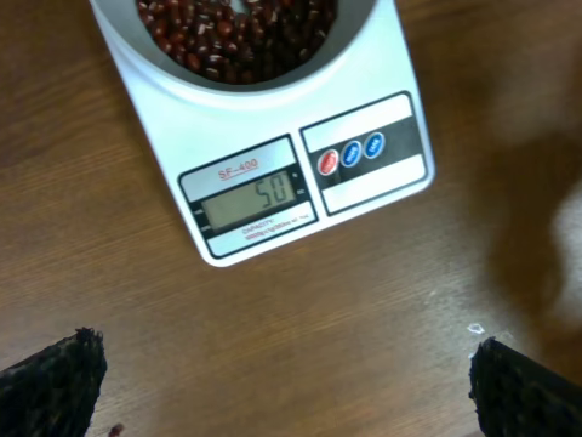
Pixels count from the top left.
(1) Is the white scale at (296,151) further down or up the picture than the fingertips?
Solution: In the picture, the white scale at (296,151) appears further up.
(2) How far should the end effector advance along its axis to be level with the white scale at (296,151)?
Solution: To be level with the white scale at (296,151), the gripper must still advance 0.150 meters.
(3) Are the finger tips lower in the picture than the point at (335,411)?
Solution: No.
